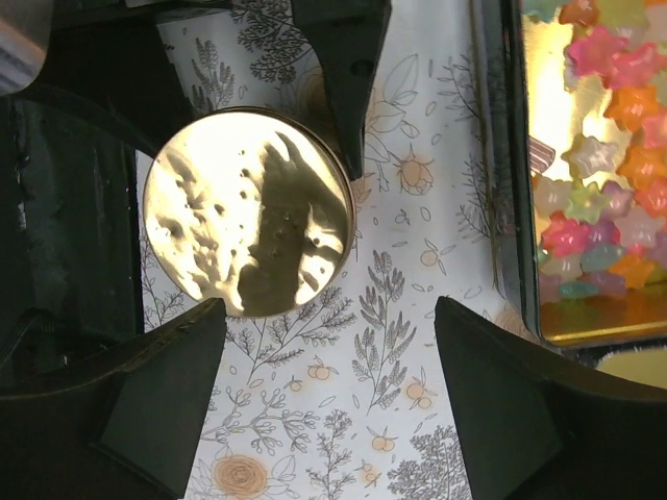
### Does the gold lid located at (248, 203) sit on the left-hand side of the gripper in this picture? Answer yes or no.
yes

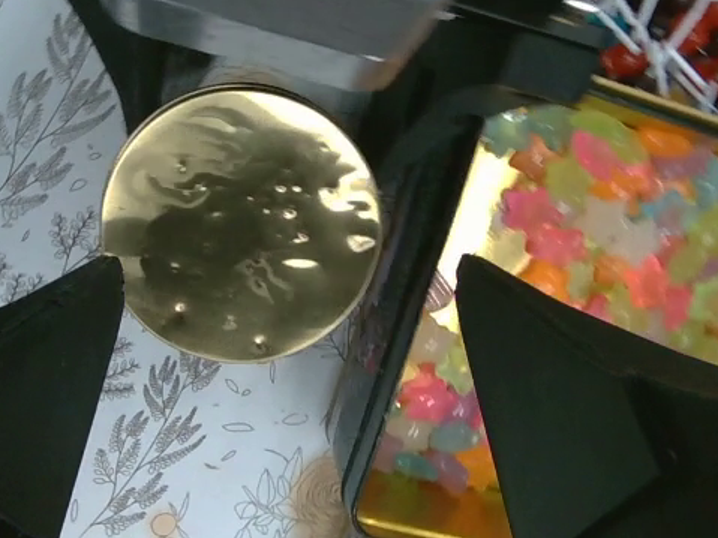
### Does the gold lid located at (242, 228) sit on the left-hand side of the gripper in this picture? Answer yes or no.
yes

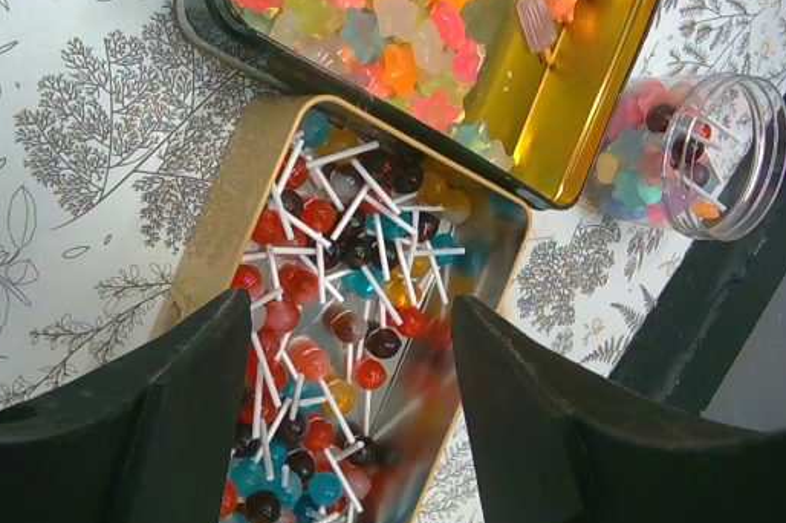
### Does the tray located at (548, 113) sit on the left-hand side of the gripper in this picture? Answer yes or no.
no

